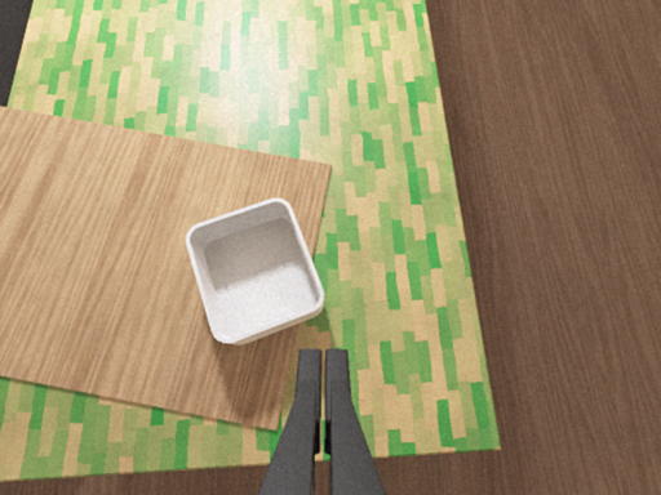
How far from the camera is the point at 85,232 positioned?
373 millimetres

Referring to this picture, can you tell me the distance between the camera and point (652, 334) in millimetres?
1110

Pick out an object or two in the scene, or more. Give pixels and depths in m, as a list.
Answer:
- tray (254,272): 0.361 m

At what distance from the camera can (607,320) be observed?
3.672 feet

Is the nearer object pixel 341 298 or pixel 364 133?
pixel 341 298

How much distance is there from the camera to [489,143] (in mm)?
1296

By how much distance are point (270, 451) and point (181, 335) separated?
0.439 ft

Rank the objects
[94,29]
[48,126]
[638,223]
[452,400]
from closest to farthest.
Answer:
[452,400] < [48,126] < [94,29] < [638,223]

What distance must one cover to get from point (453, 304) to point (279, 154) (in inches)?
9.78

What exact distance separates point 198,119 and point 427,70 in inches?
11.22

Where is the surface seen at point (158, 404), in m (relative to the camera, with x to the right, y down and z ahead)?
(-0.156, 0.142, 0.327)

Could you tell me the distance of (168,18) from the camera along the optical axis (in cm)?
46.2

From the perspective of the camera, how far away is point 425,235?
1.260ft

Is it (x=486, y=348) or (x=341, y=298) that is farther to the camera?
(x=486, y=348)

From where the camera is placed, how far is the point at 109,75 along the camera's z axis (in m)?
0.43

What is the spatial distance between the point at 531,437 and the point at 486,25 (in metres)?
1.50

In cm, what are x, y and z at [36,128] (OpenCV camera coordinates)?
(-33.1, -13.5, 40.7)

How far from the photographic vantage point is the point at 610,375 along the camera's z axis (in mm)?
1071
